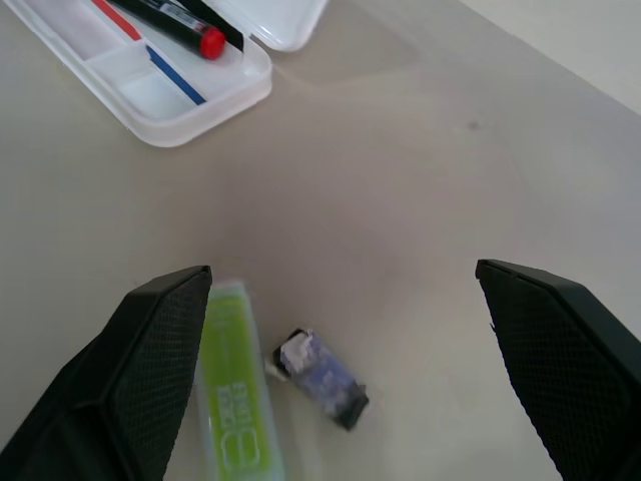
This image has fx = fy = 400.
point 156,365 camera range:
3 inches
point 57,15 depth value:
10 inches
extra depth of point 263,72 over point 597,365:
7 inches
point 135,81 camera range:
9 inches
